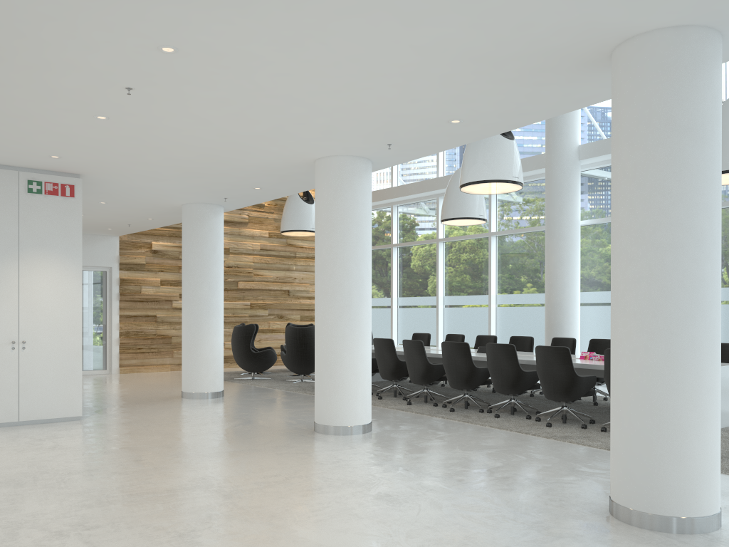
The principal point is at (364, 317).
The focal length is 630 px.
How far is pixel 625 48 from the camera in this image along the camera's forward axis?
406cm

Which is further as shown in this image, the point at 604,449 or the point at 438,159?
the point at 438,159

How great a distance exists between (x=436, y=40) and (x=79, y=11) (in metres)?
2.16

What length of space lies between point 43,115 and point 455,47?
3728mm

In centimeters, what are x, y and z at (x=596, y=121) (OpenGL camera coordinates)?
(455, 383, -1236)

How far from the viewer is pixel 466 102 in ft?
17.2

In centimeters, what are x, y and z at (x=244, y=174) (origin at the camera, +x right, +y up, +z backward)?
(-151, 180, -793)

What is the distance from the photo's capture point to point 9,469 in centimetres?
542

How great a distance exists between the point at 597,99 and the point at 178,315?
1184cm

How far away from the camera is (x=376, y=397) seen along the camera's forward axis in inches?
400

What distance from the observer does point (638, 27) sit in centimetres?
387

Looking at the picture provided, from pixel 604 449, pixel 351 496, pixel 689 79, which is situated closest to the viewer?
pixel 689 79

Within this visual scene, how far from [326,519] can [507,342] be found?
34.6 feet

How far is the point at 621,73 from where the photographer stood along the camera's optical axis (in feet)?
13.4

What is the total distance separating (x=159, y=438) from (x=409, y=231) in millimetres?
10711

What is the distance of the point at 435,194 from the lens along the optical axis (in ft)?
50.6

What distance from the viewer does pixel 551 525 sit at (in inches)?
157

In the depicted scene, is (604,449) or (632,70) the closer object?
(632,70)

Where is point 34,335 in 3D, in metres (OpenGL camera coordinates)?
(-4.00, -0.22, -7.65)

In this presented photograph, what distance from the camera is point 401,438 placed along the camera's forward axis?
6.83 meters

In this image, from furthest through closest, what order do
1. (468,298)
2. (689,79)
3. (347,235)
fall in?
(468,298)
(347,235)
(689,79)

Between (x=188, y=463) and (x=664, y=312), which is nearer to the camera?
(x=664, y=312)

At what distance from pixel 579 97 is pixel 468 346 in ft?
13.2
